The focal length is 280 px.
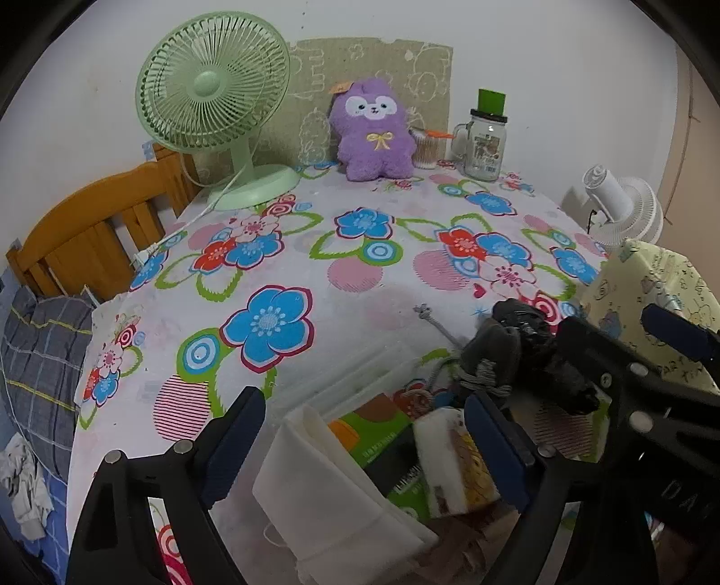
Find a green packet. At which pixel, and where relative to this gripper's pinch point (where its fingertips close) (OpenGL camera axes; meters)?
[378, 434], offset (0.008, -0.028, -0.004)

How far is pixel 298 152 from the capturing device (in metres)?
0.506

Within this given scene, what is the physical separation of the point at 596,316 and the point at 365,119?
1.440 ft

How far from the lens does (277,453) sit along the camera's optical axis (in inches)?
4.41

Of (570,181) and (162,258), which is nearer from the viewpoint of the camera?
(162,258)

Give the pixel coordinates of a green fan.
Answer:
[212,104]

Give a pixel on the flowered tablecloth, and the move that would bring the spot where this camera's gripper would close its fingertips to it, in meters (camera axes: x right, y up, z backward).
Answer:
(360, 270), offset (-0.002, 0.078, -0.142)

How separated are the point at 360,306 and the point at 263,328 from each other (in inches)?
3.37

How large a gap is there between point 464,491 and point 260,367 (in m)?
0.164

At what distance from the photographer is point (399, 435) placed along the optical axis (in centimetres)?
13.7

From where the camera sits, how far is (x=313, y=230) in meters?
0.328

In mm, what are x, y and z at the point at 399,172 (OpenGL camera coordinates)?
(63, 245, -432)

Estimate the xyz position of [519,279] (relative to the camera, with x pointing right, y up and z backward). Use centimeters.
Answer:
(16.8, 3.7, -26.1)

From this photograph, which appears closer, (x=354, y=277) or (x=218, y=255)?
(x=354, y=277)

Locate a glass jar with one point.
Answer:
(484,144)

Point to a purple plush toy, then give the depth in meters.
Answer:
(374,131), 0.389 meters

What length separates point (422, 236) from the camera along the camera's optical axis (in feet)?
1.025

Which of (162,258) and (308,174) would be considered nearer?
(162,258)

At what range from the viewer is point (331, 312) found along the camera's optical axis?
0.773 ft

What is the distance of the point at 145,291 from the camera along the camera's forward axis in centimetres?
26.4

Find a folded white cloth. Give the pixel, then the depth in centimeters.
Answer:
(324, 491), 9.9 centimeters

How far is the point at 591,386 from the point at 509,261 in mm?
183

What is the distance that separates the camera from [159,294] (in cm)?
25.9
